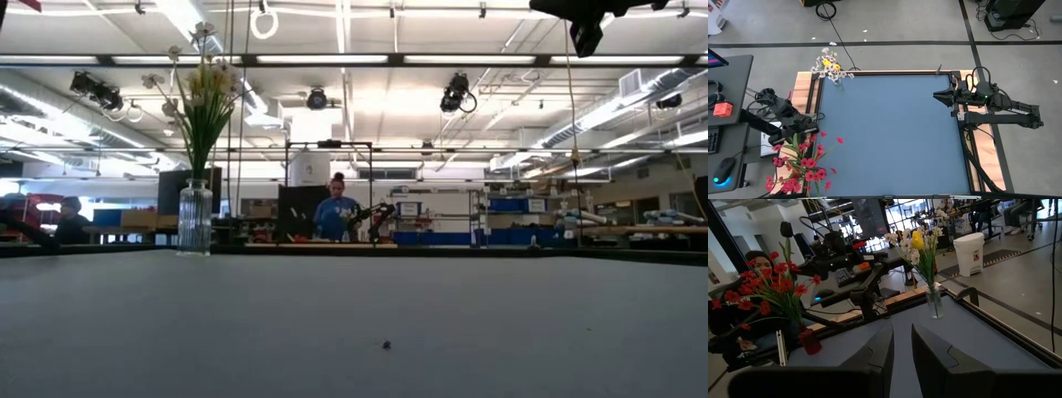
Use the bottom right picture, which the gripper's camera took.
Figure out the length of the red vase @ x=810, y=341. At its longest, the red vase @ x=810, y=341 measures roughly 125 millimetres.
